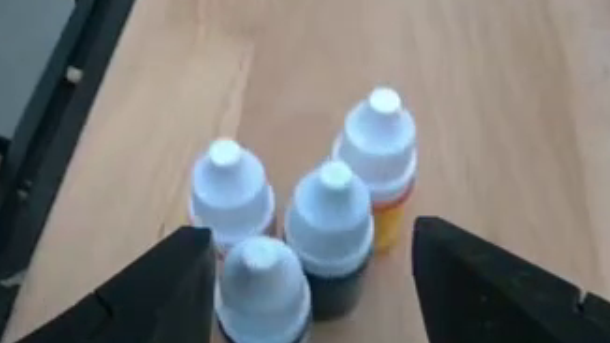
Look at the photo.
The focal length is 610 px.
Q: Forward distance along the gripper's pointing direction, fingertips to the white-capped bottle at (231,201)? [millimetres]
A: Roughly 5 mm.
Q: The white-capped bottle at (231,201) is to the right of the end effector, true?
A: no
